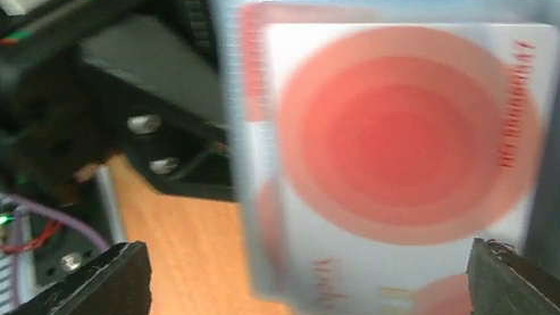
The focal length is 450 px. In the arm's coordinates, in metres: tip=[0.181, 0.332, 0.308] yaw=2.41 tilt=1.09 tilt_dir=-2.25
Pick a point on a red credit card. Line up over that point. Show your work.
Red credit card: pixel (400, 168)
Where the gripper would land: (316, 292)
Error right in the picture ≈ 0.021 m
Error up in the picture ≈ 0.014 m
Picture right, in the arm's axes = (cos(yaw), sin(yaw)) = (cos(2.41), sin(2.41)) = (-0.744, 0.668)
Picture up, in the arm's axes = (-sin(yaw), cos(yaw)) = (-0.668, -0.744)
Move = error right * picture right + error up * picture up = 0.021 * (-0.744, 0.668) + 0.014 * (-0.668, -0.744) = (-0.025, 0.004) m
New position = tip + move = (0.181, 0.332) + (-0.025, 0.004) = (0.156, 0.336) m
Length of the move = sqrt((-0.025)^2 + 0.004^2) = 0.025 m
Lined up already (within 0.02 m)? 0.025 >= 0.02, so no
